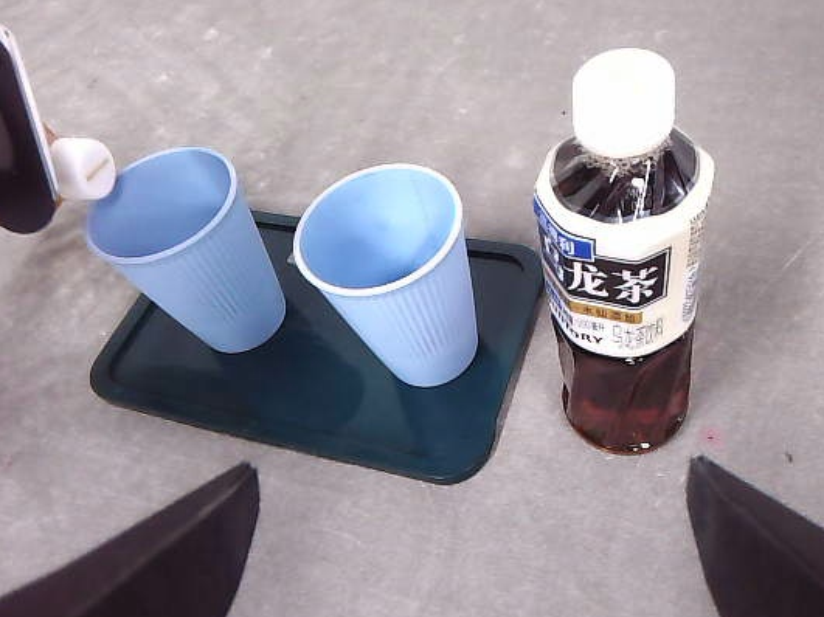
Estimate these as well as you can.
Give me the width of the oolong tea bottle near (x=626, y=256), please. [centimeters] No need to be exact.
Close to 6 centimeters.

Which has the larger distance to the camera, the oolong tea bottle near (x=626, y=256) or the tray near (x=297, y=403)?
The tray, I'd say.

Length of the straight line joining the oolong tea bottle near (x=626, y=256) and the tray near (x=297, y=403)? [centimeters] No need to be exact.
Close to 25 centimeters.

